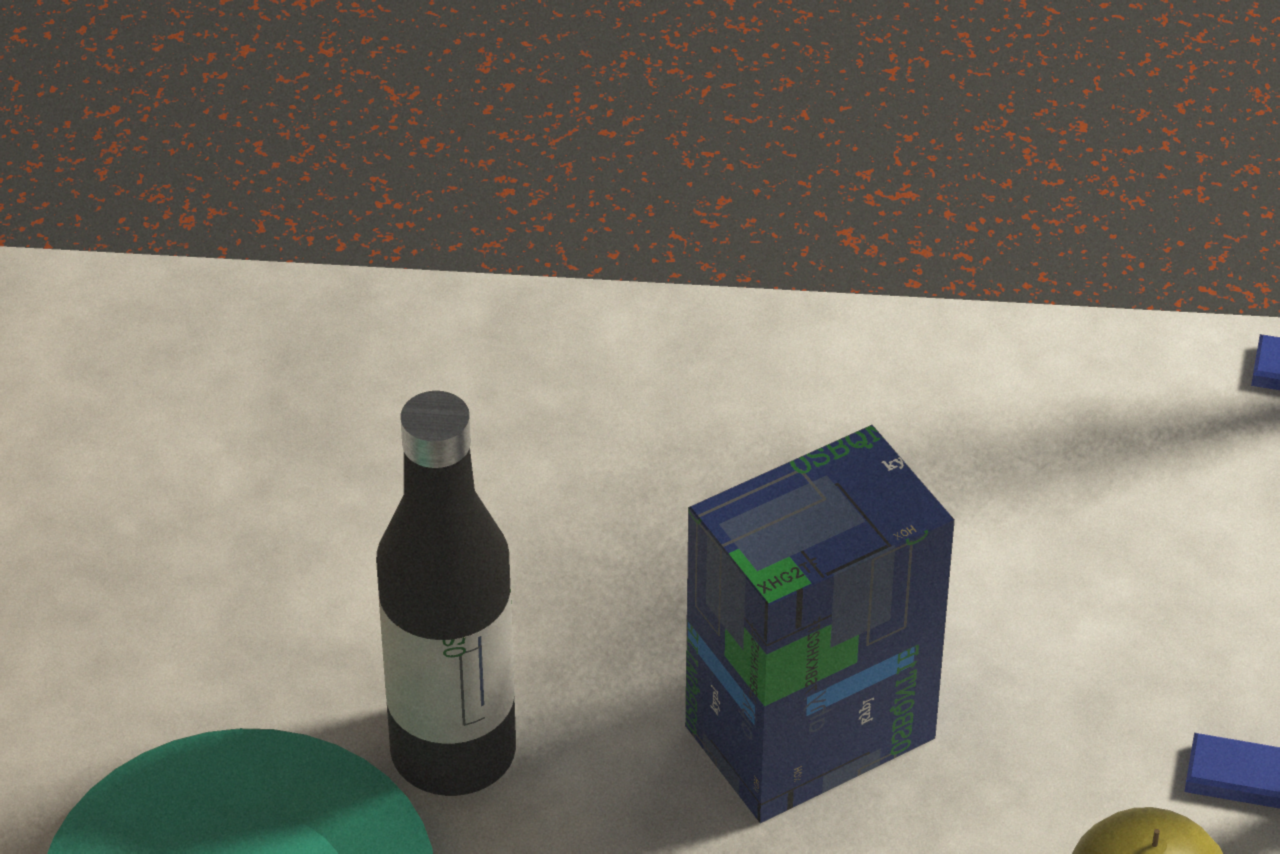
Looking at this photo, would you say the point at (881, 407) is nearer to the camera than the point at (763, 618)? (Y/N)
N.
Please verify whether the lens is less than 2.7 m from the bottle at (445, 612). (Y/N)
Y.
Report the depth value at the box at (816, 621). Use m. Digits only.
1.79
Find the distance between the point at (200, 847) and the camera. Use m. Digits only.
1.86
Give the depth of the point at (626, 419) relative to the camera. Use m. Digits only.
2.05
In this photo, does the point at (862, 138) lie less than 2 m from the point the shot was taken from? (Y/N)
N.
